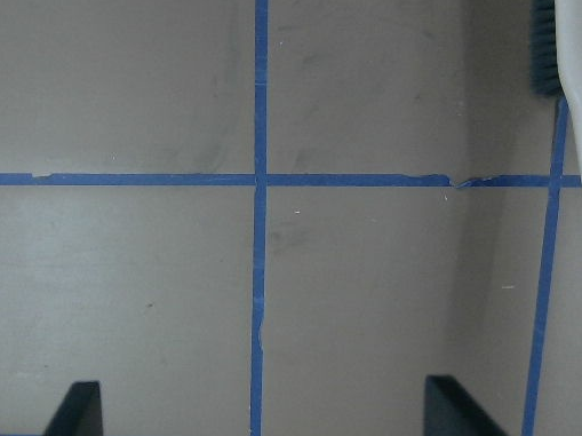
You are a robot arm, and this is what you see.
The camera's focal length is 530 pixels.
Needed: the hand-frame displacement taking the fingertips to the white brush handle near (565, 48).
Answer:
23 cm to the right, 14 cm up, 22 cm forward
